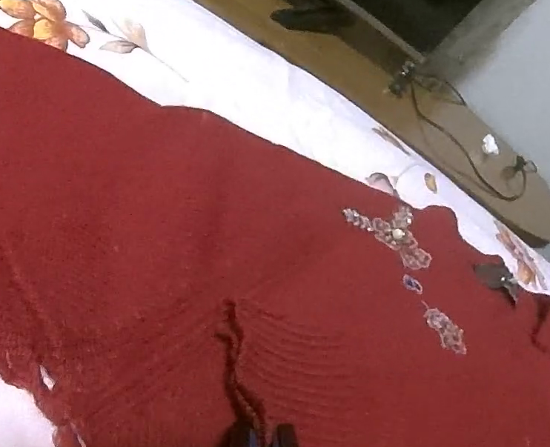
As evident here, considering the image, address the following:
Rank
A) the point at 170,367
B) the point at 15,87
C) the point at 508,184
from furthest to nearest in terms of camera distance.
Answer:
the point at 508,184 > the point at 15,87 > the point at 170,367

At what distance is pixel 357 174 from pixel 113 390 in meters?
0.217

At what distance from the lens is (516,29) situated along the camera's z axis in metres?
0.997

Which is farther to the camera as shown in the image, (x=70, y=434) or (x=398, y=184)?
(x=398, y=184)

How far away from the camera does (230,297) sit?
6.99 inches

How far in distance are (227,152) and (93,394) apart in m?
0.129

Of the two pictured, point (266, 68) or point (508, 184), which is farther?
point (508, 184)

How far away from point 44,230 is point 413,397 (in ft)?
0.490

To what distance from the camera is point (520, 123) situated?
112.3 cm

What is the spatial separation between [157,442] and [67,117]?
0.115 m

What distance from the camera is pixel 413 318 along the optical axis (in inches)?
9.75

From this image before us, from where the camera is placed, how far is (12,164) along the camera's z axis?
0.154 meters

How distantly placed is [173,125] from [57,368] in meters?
0.120

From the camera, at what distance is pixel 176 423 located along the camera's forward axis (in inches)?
5.29

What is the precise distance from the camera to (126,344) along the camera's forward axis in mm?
141

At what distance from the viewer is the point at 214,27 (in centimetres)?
33.0

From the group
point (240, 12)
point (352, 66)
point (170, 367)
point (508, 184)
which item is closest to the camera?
point (170, 367)

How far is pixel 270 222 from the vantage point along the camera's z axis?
21.9 centimetres

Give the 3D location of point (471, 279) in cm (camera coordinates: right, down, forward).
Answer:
(11.5, 3.0, 31.3)

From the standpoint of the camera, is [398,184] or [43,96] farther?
[398,184]

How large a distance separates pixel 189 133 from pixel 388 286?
0.111 m

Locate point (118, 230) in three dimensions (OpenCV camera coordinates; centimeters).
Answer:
(-4.7, 0.2, 16.5)

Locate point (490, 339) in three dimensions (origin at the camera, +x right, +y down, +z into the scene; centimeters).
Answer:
(11.8, 6.1, 28.5)
